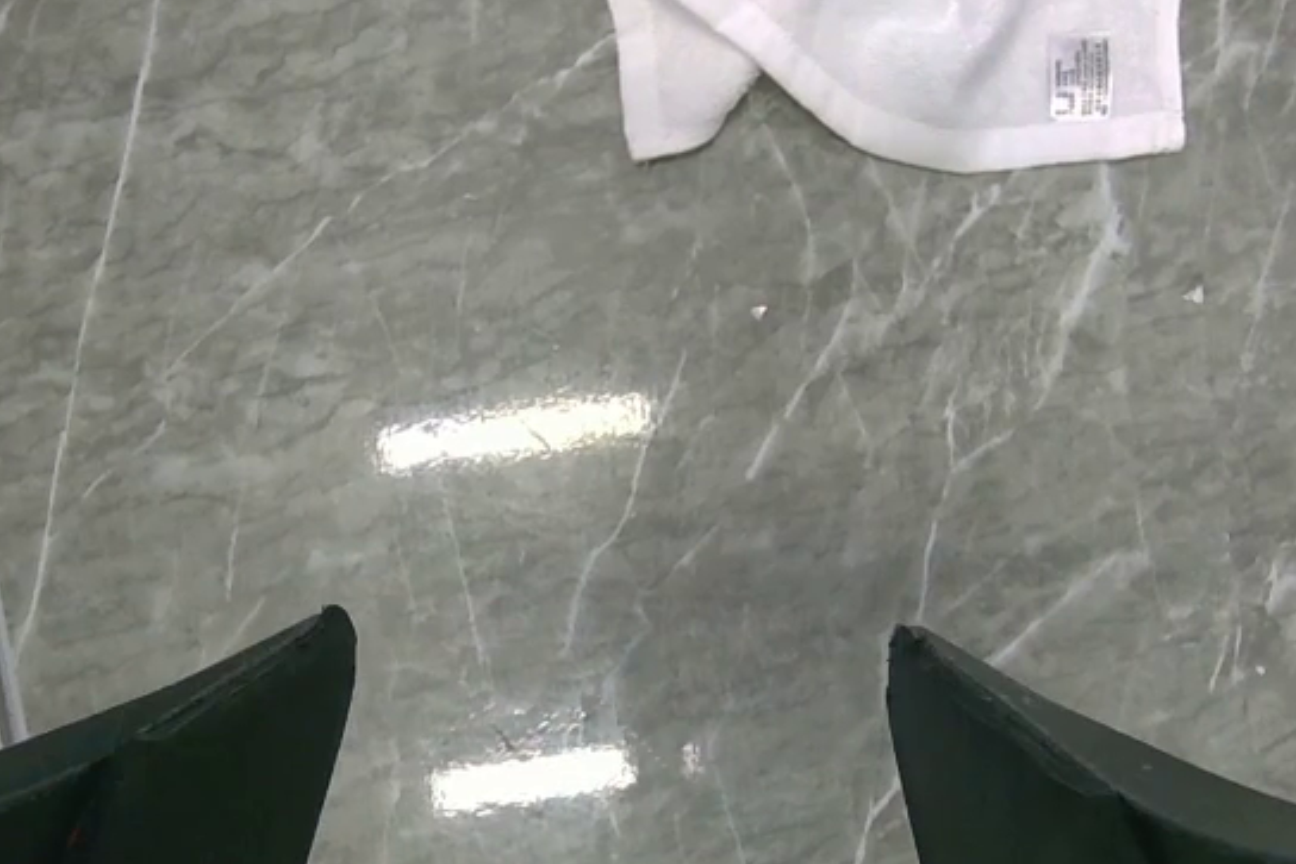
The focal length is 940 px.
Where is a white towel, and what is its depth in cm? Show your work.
Pixel: (951, 60)
Endpoints: (620, 61), (1178, 61)
Size in pixels = 1178 − 620 = 558 px
Actual size ≈ 22.3 cm
Distance = focal length × actual size ÷ size in pixels = 940 × 22.3 ÷ 558 = 37.6 cm
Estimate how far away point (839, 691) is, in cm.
38.6
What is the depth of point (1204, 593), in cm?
38.5
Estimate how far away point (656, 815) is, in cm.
38.8
